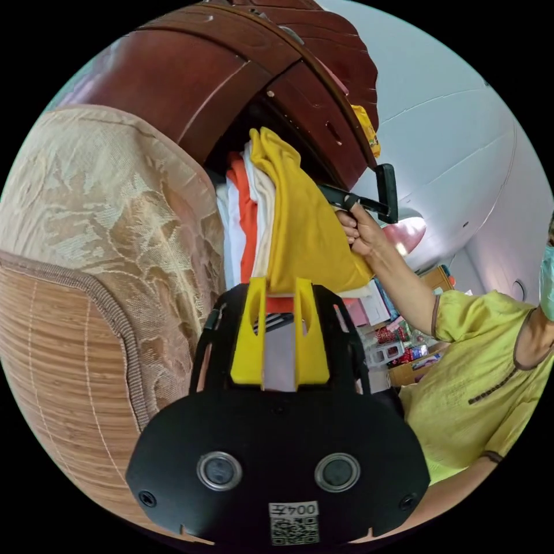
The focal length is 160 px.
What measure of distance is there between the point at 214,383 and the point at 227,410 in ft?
0.054

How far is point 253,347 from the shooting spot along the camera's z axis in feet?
0.240

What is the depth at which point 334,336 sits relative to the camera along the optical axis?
0.259 feet

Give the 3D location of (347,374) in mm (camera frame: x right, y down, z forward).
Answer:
(30, 40, 62)

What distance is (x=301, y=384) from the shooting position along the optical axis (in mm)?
61

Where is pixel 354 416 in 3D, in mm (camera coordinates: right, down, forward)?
(26, 47, 41)

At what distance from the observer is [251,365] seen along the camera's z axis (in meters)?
0.066

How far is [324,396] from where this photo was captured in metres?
0.049

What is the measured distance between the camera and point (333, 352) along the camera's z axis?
0.072 metres

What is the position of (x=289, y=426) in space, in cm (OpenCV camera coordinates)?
(0.3, 4.6, 4.0)

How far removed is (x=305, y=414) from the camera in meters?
0.044

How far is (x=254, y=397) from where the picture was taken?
0.049m

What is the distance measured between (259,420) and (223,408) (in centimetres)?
1.3

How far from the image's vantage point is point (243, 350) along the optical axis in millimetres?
72

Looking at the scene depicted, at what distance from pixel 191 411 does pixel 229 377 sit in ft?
0.074
